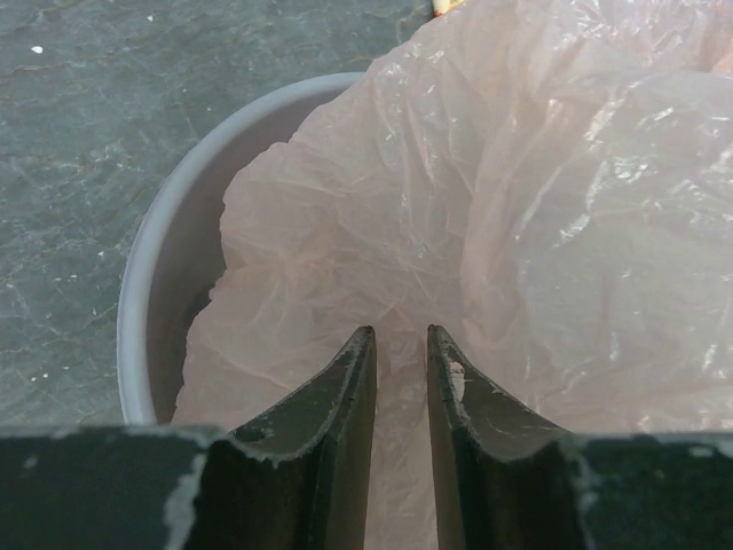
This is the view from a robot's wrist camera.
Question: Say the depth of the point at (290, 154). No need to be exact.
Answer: Approximately 182 mm

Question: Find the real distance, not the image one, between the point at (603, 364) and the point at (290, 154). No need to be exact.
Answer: Approximately 134 mm

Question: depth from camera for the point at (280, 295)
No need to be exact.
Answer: Approximately 169 mm

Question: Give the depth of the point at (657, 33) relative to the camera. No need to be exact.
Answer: Approximately 207 mm

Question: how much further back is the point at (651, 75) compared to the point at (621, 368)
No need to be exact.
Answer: Approximately 29 mm

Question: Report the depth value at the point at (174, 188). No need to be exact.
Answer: Approximately 186 mm

